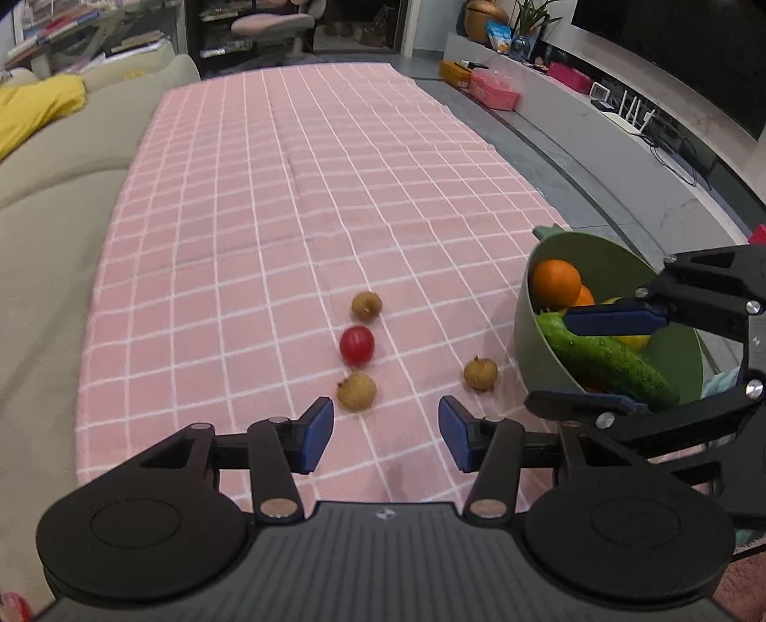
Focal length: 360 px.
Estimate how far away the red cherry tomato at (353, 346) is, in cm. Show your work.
Actual size: about 2.6 cm
Endpoints: (339, 346), (374, 346)
Size in the image = 374 - 339 = 35 px
Depth = focal length * actual size / size in the image = 360 * 2.6 / 35 = 26.7 cm
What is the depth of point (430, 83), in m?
1.922
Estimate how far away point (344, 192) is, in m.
0.408
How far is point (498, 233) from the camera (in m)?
0.400
